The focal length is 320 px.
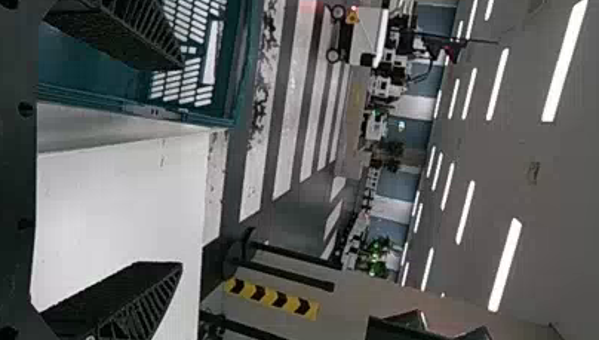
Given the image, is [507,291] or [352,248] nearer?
[507,291]

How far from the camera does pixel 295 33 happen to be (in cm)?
311.4

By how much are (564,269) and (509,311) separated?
1.064 meters

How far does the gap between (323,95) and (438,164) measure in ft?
23.737

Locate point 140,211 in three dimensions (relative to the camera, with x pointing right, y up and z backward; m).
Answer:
(-0.258, -0.067, -0.525)

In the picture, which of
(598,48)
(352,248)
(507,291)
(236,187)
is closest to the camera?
(236,187)

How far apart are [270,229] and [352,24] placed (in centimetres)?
283.0

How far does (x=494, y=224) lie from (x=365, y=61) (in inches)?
114.23

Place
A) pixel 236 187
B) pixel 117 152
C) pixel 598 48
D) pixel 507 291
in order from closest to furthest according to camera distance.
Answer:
pixel 117 152 < pixel 236 187 < pixel 598 48 < pixel 507 291

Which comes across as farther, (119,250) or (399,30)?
(399,30)

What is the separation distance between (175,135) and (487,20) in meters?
8.900

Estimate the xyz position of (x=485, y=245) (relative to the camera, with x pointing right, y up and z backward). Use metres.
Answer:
(2.728, -1.108, -4.639)

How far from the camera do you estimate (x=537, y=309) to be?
2943 millimetres

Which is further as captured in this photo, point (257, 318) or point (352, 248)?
point (352, 248)

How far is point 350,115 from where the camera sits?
22.970 feet

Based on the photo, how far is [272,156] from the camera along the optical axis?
316.7 cm

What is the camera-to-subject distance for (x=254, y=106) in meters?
2.564

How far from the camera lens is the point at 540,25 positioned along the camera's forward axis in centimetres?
420.2

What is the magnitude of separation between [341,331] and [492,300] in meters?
2.548

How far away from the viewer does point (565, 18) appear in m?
3.554

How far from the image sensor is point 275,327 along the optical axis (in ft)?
8.652

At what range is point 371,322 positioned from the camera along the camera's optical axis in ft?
5.596

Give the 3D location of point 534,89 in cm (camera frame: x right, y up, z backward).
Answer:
(301.1, 102.8, -400.8)
